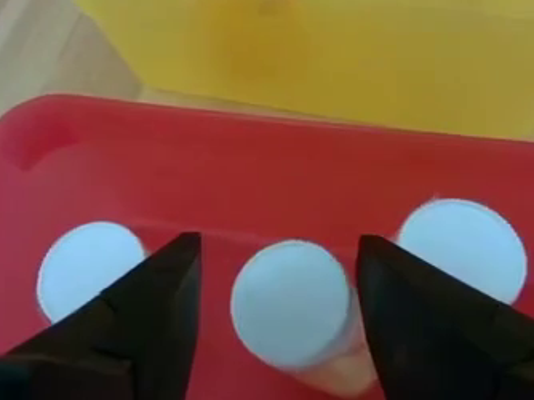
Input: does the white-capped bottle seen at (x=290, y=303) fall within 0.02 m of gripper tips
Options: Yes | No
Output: Yes
